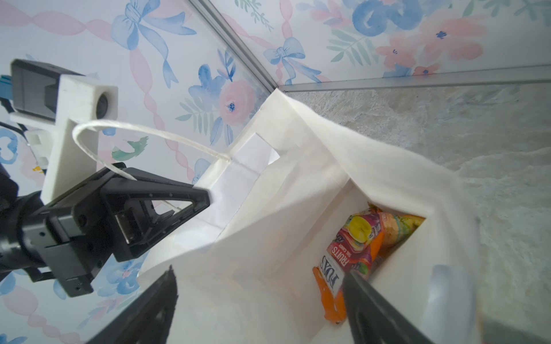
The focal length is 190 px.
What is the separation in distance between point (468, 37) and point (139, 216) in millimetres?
483

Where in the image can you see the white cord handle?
(143, 129)

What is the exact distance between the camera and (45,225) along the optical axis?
4.66 inches

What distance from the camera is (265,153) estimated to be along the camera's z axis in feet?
0.62

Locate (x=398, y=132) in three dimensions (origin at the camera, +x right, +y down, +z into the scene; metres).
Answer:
(0.245, -0.067, 0.341)

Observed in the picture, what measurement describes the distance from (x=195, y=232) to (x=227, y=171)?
0.234 ft

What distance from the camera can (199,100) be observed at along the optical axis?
558 mm

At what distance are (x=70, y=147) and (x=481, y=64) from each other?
531 mm

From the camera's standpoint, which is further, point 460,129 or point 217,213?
point 460,129

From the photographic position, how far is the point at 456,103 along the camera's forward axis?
30.2cm

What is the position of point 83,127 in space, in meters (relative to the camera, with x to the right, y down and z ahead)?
(-0.122, -0.029, 0.133)

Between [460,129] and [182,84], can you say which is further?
[182,84]

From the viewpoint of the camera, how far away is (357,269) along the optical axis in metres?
0.22

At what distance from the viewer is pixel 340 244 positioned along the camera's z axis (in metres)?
0.25

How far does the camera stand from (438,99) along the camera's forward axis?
320 mm

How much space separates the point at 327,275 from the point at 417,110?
11.98 inches

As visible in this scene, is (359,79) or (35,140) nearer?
(35,140)

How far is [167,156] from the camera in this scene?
21.17 inches
